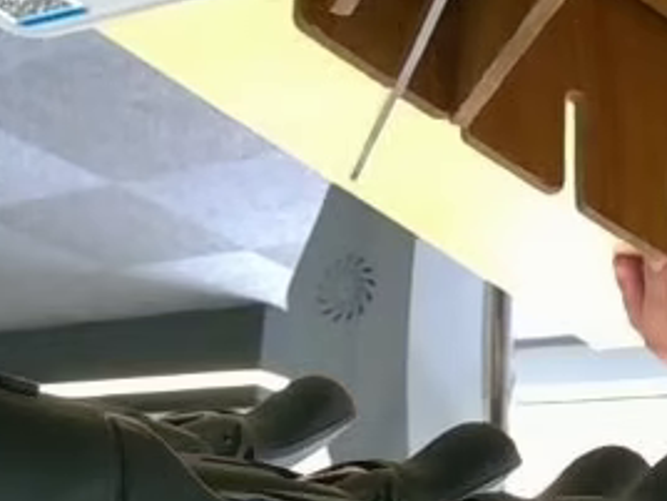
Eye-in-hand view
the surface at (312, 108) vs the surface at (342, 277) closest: the surface at (312, 108)
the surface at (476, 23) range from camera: 0.18 meters
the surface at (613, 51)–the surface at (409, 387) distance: 1.10 meters
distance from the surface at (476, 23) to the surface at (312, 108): 0.19 meters
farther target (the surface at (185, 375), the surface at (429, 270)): the surface at (185, 375)
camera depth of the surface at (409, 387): 1.28 meters
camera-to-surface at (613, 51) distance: 0.21 meters
